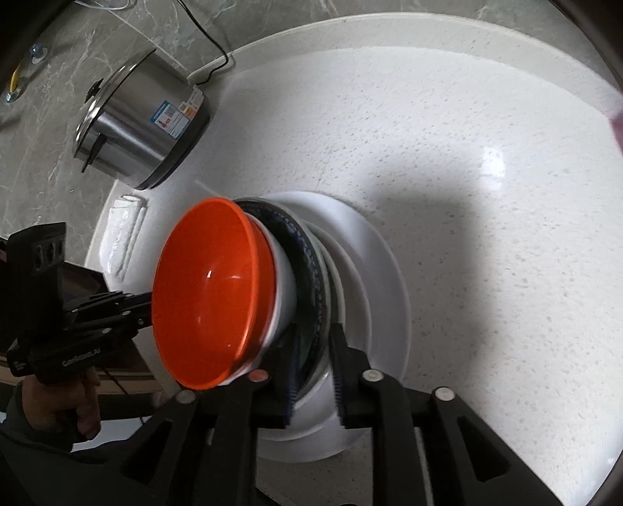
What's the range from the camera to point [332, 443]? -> Approx. 12.2 cm
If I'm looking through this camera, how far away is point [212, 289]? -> Approx. 16.1 cm
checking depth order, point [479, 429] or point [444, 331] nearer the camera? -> Point [479, 429]
